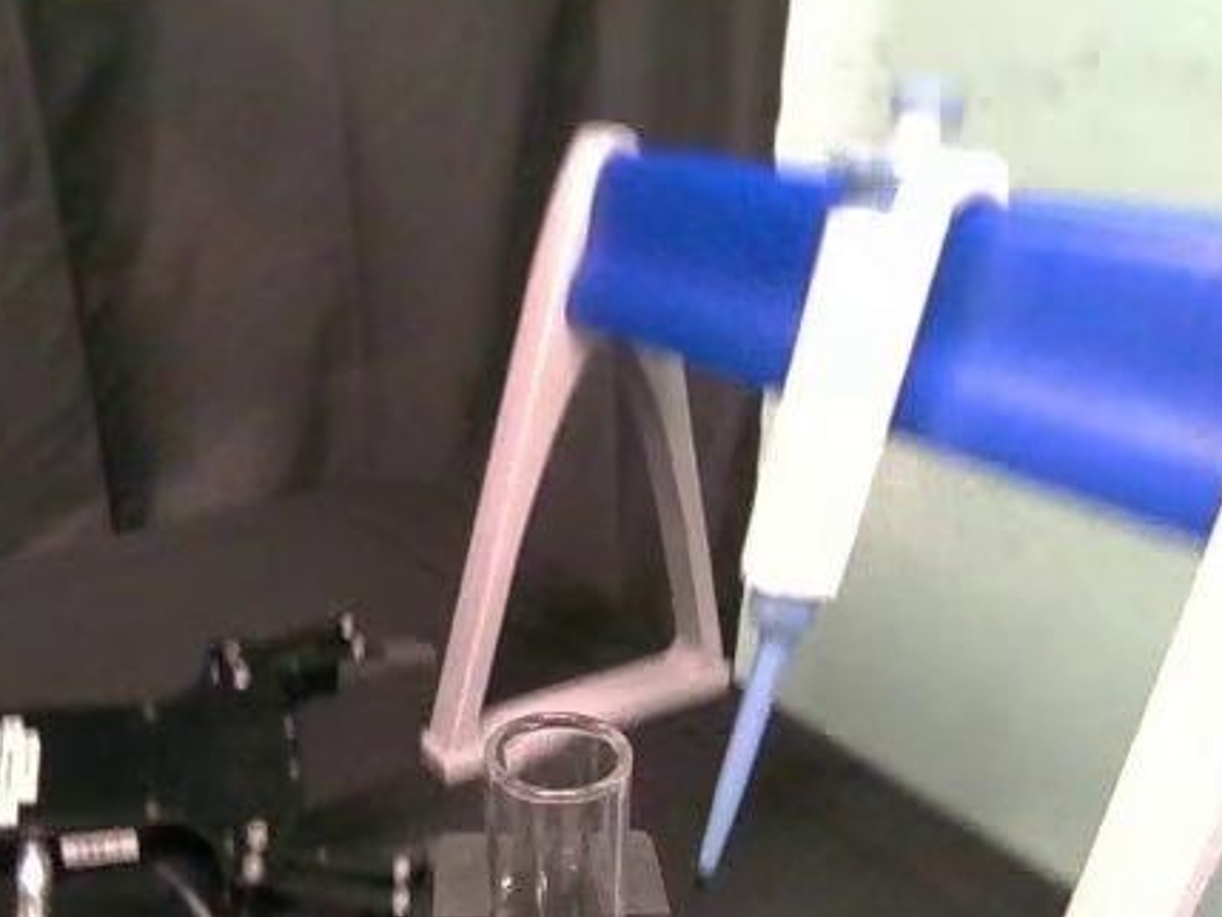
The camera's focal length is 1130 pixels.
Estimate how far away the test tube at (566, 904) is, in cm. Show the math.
Real size ~ 1.6 cm
Edges: (491, 904), (622, 904)
Apparent size = 622 - 491 = 131 px
Depth = focal length * real size / apparent size = 1130 * 1.6 / 131 = 13.8 cm
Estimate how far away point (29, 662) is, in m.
0.621
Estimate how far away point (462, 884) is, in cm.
14.6
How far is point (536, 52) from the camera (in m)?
0.768
